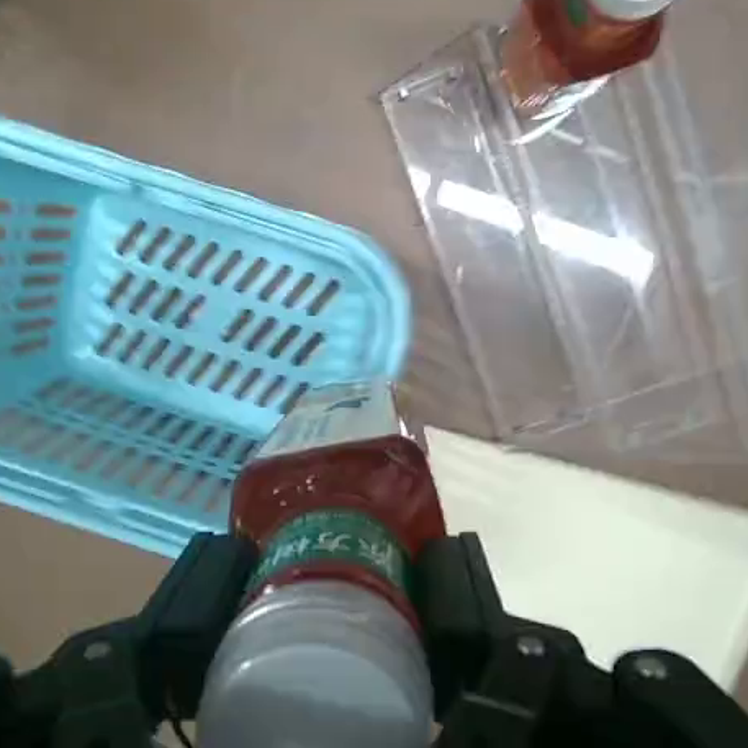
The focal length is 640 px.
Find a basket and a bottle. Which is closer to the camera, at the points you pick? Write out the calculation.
Basket: pixel (97, 323), depth ≈ 56.3 cm
Bottle: pixel (588, 20), depth ≈ 27.0 cm
Comparison: 27.0 < 56.3
Closer: bottle
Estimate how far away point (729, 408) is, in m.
0.54
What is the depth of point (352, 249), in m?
0.36
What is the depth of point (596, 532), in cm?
57.0
